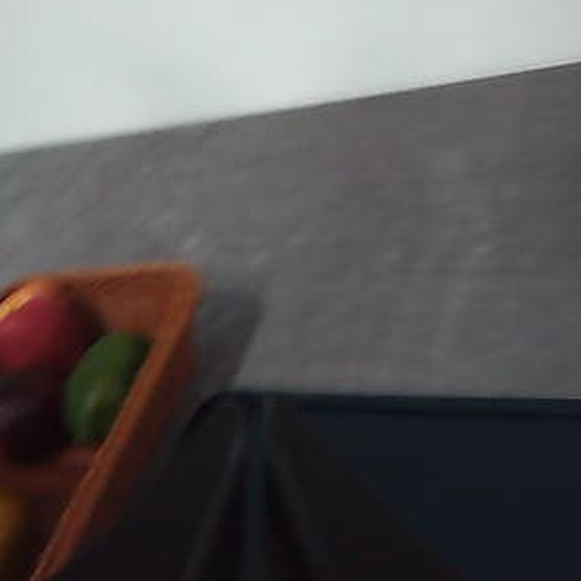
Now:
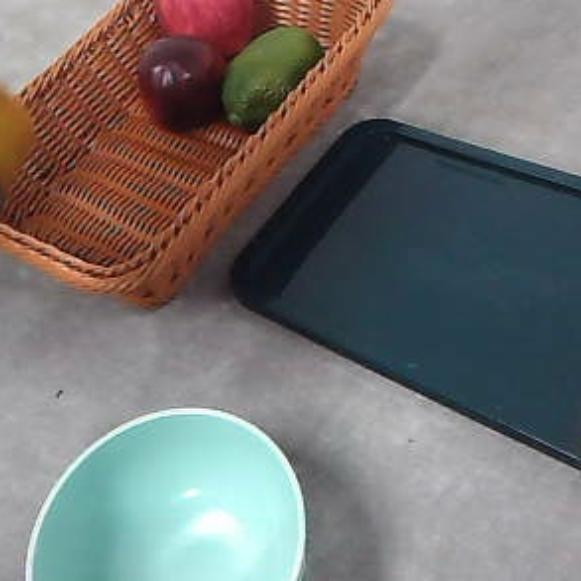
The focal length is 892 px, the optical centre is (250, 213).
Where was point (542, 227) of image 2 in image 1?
[392, 456]
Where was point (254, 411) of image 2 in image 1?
out of view
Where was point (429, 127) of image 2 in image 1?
[270, 388]
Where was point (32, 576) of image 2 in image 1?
out of view
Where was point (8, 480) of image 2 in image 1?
out of view
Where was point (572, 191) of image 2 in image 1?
[408, 412]
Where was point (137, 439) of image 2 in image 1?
out of view
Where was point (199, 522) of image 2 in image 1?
out of view
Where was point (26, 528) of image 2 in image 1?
out of view
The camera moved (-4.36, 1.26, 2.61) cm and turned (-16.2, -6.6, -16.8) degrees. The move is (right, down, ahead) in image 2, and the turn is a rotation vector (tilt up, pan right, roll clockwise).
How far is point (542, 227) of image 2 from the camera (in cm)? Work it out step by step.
In image 1: (392, 456)
Lens distortion: small
Corrected for the turn = (392, 456) rotated by (16.2, 6.6, 16.8) degrees = (452, 248)
Shift in x = 452 - 542 = -90 px
Pixels from centre = 452 - 250 = 202 px
Depth = (focal length * move right - pixels from centre * move ahead) / shift = (892 * (-4.36) - 202 * 2.61) / (-90) = (-3889.12 - 527.22) / (-90) = -4416.34 / (-90) = 49.1 cm
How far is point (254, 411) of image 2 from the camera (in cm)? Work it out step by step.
In image 1: out of view, so can't triangulate
Estimated depth: about 46.8 cm
